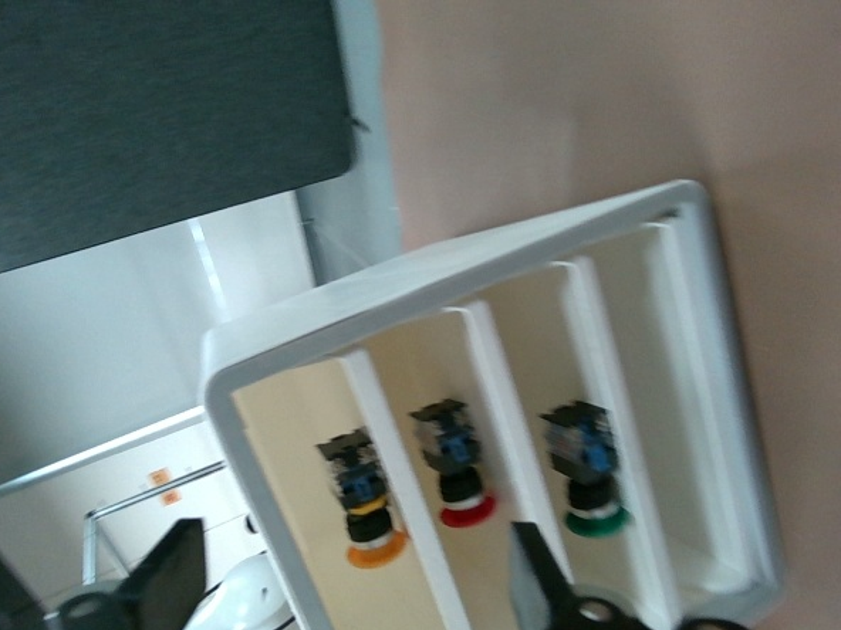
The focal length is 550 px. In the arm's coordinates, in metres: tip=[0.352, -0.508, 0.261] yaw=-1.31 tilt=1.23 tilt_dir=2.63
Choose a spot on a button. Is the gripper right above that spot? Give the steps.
Button: at (365, 508)
Going straight down, the gripper lands: right of the image
Gap right in the image: about -0.075 m
Gap up in the image: about -0.138 m
Image right, in the arm's axes = (cos(yaw), sin(yaw)) = (cos(-1.31), sin(-1.31)) = (0.258, -0.966)
Image up, in the arm's axes = (-sin(yaw), cos(yaw)) = (0.966, 0.258)
Move = gap right * image right + gap up * image up = -0.075 * (0.258, -0.966) + (-0.138) * (0.966, 0.258) = (-0.153, 0.037) m
New position = tip + move = (0.352, -0.508) + (-0.153, 0.037) = (0.199, -0.471) m
Distance to move = sqrt((-0.153)^2 + 0.037^2) = 0.157 m
Lined up (within 0.02 m)? 0.157 >= 0.02, so no
